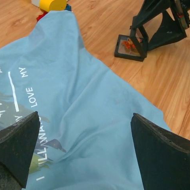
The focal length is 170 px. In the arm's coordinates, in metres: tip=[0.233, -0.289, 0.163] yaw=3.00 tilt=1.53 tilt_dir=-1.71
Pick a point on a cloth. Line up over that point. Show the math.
Cloth: pixel (74, 83)
Going straight down, the gripper lands at: (87, 161)
Error right in the image ≈ -0.025 m
Error up in the image ≈ 0.148 m
Image right, in the arm's axes = (cos(yaw), sin(yaw)) = (cos(3.00), sin(3.00)) = (-0.990, 0.141)
Image up, in the arm's axes = (-sin(yaw), cos(yaw)) = (-0.141, -0.990)
Move = error right · image right + error up · image up = -0.025 · (-0.990, 0.141) + 0.148 · (-0.141, -0.990) = (0.004, -0.150) m
Target = tip + move = (0.233, -0.289) + (0.004, -0.150) = (0.237, -0.439) m
Length of the move = √(0.004² + (-0.150)²) = 0.150 m
Lined up already (within 0.02 m)? 0.150 ≥ 0.02, so no
